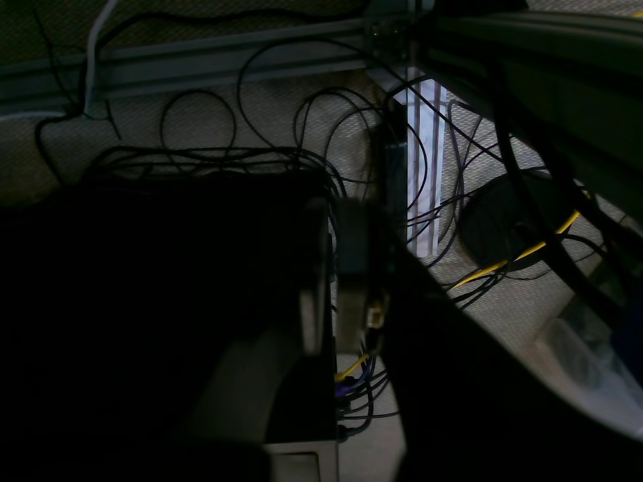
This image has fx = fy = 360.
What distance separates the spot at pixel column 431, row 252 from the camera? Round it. approximately 0.75 meters
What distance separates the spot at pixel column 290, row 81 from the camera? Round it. approximately 0.61 meters
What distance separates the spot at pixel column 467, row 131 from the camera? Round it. approximately 0.63 meters
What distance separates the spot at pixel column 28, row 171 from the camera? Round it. approximately 0.70 meters
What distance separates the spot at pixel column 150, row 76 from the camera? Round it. approximately 0.56 meters
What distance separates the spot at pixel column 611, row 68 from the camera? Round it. approximately 0.16 meters
